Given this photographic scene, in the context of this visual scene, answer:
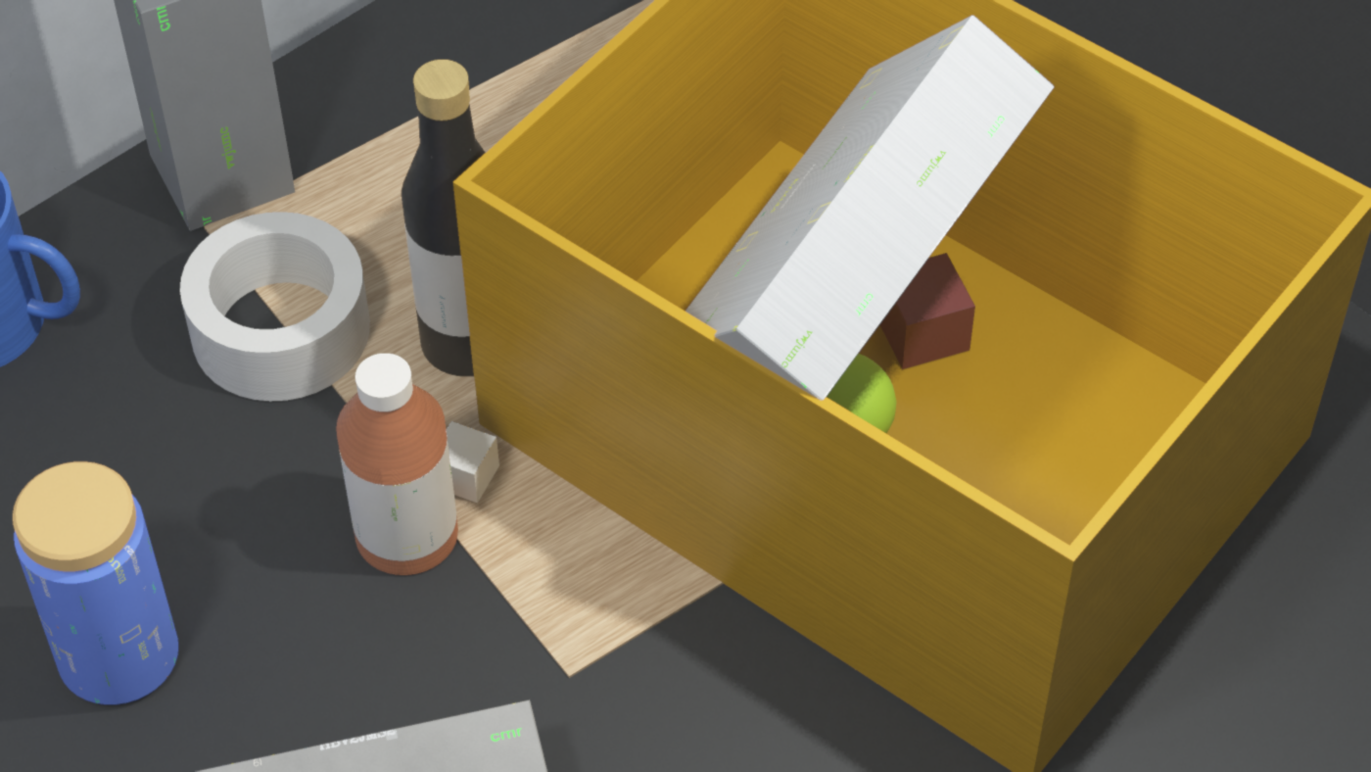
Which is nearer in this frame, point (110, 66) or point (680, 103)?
point (680, 103)

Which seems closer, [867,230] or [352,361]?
[867,230]

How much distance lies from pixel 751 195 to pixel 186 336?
36.9 centimetres

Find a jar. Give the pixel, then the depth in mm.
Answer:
(95, 582), 1465 mm

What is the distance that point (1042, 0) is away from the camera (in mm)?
3137

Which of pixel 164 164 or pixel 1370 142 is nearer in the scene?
pixel 164 164

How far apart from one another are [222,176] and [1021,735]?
623 mm

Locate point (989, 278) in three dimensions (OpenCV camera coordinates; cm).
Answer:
(19.1, -6.7, 174.4)

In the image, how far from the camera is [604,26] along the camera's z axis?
74.12 inches

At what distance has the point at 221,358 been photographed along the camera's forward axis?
1.670 metres

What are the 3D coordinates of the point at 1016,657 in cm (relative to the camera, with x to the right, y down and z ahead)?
(17.3, 14.2, 145.1)

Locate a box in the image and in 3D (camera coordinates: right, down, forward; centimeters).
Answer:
(870,204), at (9.5, -9.3, 143.0)

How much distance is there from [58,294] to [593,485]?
376mm

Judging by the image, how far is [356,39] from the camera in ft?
6.167

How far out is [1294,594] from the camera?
63.26 inches

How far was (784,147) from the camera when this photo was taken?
181.2cm

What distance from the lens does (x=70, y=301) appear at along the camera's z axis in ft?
5.524

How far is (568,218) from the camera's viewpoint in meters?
1.625

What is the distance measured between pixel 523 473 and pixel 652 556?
98 mm
